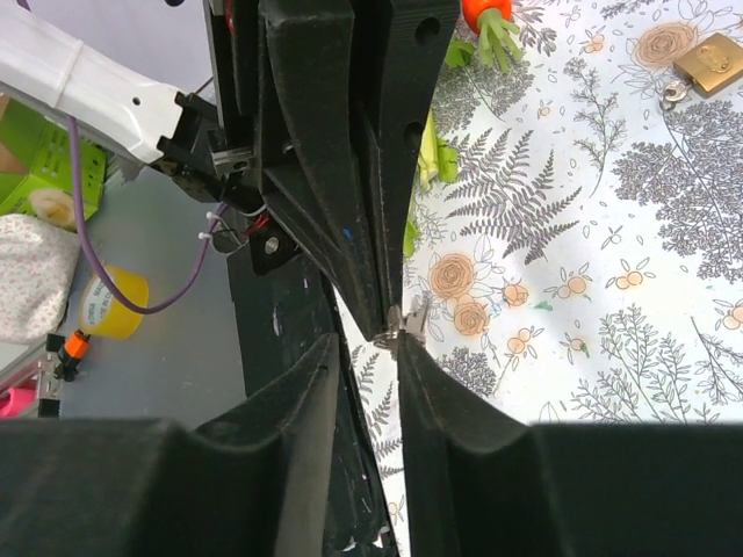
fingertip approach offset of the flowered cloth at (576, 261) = 0.144 m
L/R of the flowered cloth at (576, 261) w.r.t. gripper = right
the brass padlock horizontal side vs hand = right
